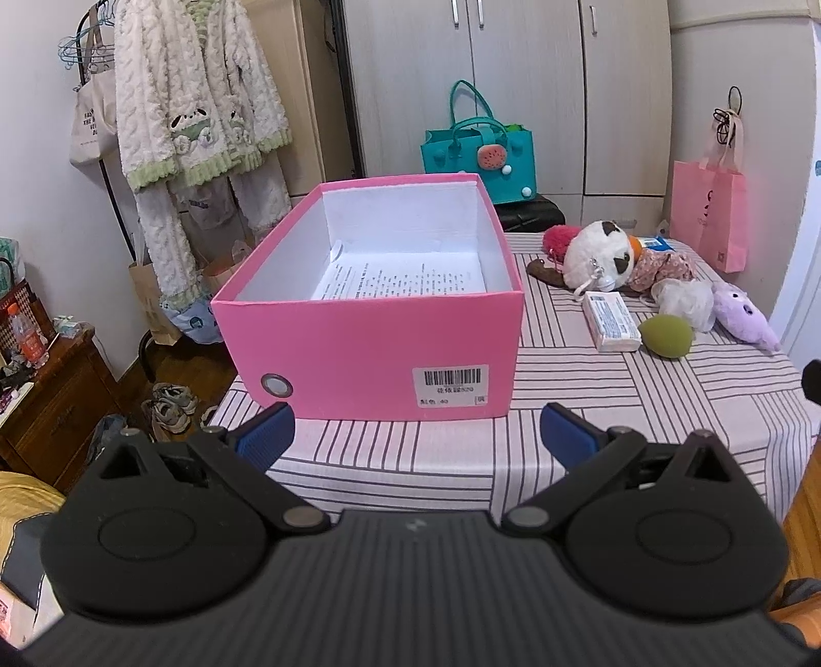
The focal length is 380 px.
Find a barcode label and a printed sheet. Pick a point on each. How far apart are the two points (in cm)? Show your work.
Barcode label: at (450, 386), depth ~ 25.9 cm
Printed sheet: at (401, 281), depth ~ 45.6 cm
Offset across the image ~ 9.9 cm
Depth offset = 45.6 - 25.9 = 19.7 cm
Total distance = sqrt(offset across the image**2 + depth offset**2) = sqrt(9.9**2 + 19.7**2) = 22.0 cm
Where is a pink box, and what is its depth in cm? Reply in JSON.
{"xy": [370, 349], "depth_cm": 24.3}
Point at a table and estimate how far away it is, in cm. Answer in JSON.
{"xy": [667, 406], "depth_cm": 26.3}
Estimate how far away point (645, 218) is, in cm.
119.2
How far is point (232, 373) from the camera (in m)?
1.38
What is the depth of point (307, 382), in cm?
26.6
